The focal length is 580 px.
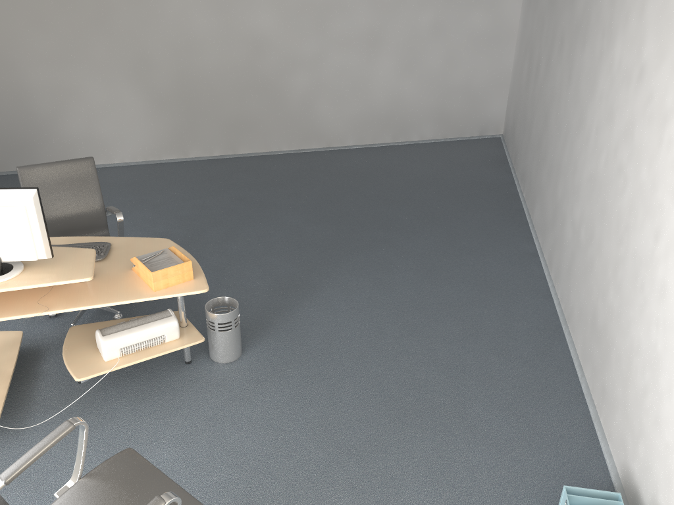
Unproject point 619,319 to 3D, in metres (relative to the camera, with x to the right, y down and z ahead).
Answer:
(1.51, 0.36, 3.12)

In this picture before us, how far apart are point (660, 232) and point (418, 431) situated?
5.20ft

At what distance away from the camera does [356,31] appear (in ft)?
24.0

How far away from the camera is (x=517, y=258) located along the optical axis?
5.10m

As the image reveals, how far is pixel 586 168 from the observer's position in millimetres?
3991

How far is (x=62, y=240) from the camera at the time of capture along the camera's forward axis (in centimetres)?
359

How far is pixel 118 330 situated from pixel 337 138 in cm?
514

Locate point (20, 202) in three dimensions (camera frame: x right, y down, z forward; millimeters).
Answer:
(-1506, -236, 2775)

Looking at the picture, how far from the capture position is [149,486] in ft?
7.13

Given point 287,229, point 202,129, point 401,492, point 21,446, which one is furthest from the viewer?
point 202,129

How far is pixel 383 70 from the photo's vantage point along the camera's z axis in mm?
7631

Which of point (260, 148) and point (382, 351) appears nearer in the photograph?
point (382, 351)

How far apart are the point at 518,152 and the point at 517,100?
89cm

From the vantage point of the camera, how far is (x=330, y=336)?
13.1ft

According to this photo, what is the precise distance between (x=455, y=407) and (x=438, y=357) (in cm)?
48

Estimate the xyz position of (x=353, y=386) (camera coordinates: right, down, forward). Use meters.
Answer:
(0.10, 0.81, 3.54)

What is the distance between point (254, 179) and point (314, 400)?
12.7 ft

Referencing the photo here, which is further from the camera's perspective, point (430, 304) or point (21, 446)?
point (430, 304)

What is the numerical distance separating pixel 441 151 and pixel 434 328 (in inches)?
169

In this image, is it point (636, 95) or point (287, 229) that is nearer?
point (636, 95)

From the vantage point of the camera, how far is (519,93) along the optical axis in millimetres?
7319

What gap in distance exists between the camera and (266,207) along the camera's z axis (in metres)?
6.02

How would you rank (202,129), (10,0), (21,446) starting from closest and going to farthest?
(21,446), (10,0), (202,129)
